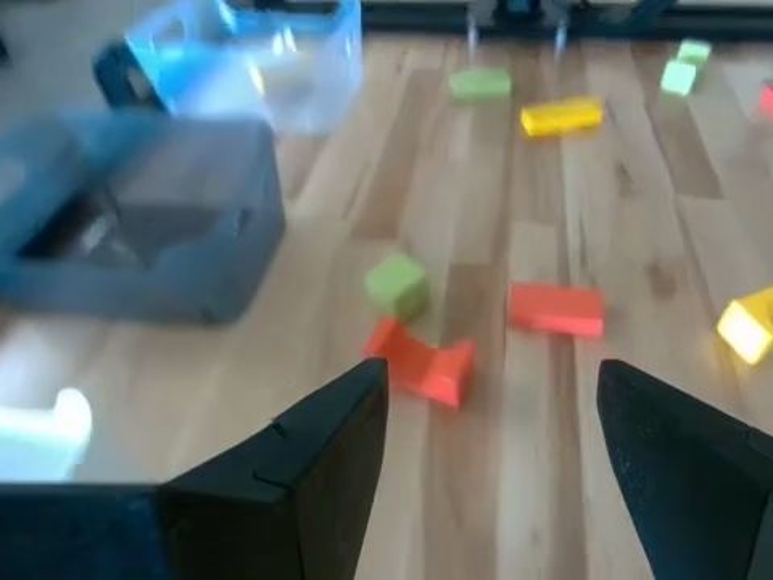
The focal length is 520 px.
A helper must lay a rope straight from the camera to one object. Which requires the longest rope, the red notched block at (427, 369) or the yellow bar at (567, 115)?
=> the yellow bar
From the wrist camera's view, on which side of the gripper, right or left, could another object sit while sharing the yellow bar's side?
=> right
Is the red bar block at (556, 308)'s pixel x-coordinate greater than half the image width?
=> yes
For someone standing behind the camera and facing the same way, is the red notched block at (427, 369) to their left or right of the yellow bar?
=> left
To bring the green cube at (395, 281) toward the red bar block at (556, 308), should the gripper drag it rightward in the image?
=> yes
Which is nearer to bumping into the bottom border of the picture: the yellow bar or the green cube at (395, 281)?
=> the green cube
